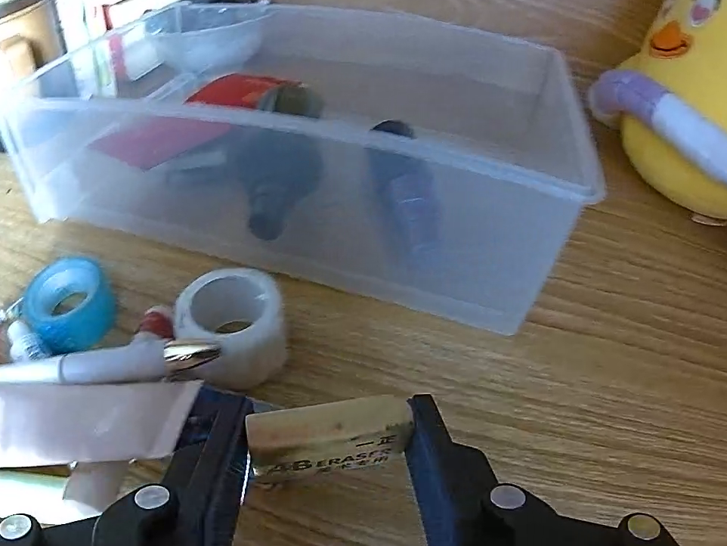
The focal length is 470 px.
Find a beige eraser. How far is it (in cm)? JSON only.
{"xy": [348, 435], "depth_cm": 10.3}
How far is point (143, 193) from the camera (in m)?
0.188
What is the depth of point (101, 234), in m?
0.218
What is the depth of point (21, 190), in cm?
25.2
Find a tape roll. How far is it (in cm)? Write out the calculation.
Position in the image: (234, 308)
Opposite edges: (176, 334), (284, 326)
Size in the image = √((284 − 176)² + (334 − 326)²) = 108 px
Real size ≈ 3.5 cm
Distance from the camera = focal length × real size ÷ size in the image = 470 × 3.5 ÷ 108 = 15.2 cm
